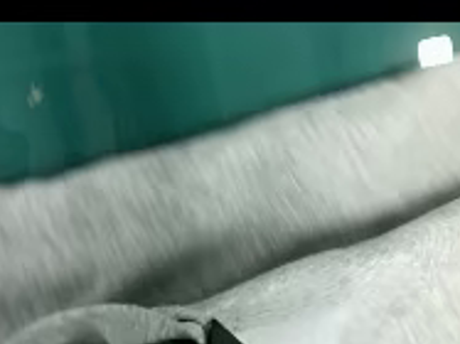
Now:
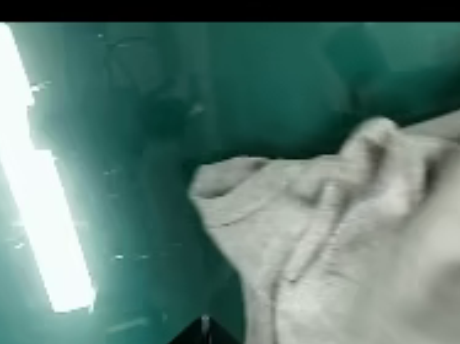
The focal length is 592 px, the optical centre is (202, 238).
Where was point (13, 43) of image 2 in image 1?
out of view
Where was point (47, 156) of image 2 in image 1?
out of view
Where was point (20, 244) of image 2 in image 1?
out of view
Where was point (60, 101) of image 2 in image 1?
out of view
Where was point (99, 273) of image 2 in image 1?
out of view
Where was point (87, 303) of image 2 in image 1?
out of view
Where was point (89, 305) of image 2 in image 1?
out of view
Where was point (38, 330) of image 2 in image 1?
out of view
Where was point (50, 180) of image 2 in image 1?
out of view
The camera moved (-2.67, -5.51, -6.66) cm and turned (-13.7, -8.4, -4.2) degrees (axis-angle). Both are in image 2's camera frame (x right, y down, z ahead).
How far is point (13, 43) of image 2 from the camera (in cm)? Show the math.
In image 1: out of view, so can't triangulate
Depth: about 27.7 cm
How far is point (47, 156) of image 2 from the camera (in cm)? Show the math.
In image 1: out of view, so can't triangulate
Depth: about 29.9 cm
